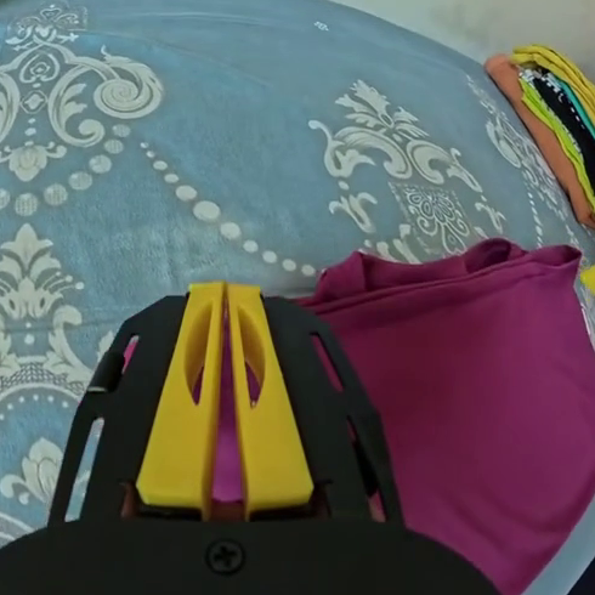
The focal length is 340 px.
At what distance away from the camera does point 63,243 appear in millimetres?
206

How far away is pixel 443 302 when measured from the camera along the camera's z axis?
313 millimetres

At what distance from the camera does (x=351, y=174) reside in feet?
1.138

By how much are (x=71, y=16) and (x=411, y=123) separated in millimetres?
482

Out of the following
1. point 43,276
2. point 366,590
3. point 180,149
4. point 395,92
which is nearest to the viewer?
point 366,590

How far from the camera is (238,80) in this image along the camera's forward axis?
335 millimetres

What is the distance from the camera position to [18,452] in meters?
0.149

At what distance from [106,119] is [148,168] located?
0.074 m

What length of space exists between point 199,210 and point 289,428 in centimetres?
22.4

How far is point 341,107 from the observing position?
0.385 metres

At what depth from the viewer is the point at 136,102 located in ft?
0.898

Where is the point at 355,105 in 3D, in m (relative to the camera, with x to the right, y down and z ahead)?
(0.082, -0.243, 0.399)

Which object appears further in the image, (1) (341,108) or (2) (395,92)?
(2) (395,92)

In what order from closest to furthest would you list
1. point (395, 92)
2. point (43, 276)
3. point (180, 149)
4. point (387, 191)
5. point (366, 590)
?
point (366, 590)
point (43, 276)
point (180, 149)
point (387, 191)
point (395, 92)

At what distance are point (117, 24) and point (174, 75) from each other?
0.449ft

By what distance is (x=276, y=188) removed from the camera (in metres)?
0.298

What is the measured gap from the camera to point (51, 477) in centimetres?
15.2

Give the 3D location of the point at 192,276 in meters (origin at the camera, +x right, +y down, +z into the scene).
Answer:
(-0.076, -0.016, 0.238)

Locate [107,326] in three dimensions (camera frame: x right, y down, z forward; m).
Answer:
(-0.125, 0.019, 0.201)

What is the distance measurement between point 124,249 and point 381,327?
0.210 meters

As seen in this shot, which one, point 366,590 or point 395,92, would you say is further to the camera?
point 395,92

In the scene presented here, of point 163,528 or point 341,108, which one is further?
point 341,108

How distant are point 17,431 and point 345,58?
1.922ft
